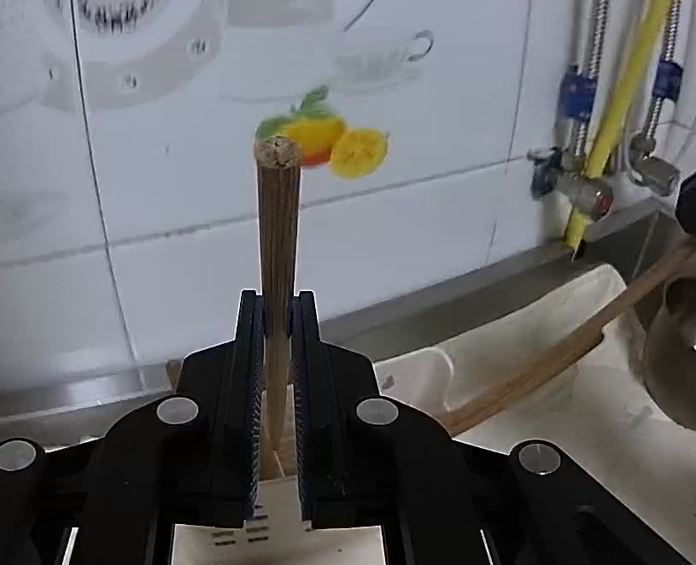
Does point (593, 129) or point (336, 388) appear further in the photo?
point (593, 129)

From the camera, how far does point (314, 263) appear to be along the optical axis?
0.392 meters

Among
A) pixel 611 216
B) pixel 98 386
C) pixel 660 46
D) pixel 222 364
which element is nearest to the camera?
pixel 222 364

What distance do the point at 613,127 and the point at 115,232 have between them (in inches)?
17.94

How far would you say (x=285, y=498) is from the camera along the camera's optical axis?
0.295 m

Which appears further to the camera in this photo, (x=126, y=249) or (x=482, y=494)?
(x=126, y=249)

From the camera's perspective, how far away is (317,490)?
0.242ft

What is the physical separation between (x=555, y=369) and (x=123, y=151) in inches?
11.27

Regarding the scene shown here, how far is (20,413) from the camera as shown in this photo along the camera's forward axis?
12.31 inches

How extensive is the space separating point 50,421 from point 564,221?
1.703ft

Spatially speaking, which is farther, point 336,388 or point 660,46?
point 660,46

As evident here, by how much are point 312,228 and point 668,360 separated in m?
0.390

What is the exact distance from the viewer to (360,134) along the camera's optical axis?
0.345 meters

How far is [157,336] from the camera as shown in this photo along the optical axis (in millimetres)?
362

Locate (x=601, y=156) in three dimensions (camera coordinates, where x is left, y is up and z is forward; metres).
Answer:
(-0.263, 0.115, 0.484)

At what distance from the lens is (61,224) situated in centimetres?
27.9

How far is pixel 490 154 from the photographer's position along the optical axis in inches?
16.59

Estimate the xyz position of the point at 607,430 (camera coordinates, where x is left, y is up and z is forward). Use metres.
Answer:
(-0.263, -0.160, 0.475)

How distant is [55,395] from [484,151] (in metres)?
0.383

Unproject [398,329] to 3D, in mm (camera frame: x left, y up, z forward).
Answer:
(-43, -40, 446)

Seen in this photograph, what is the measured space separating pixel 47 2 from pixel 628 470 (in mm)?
580

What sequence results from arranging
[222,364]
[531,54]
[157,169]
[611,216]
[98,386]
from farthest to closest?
1. [611,216]
2. [531,54]
3. [98,386]
4. [157,169]
5. [222,364]

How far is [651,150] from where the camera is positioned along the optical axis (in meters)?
0.480
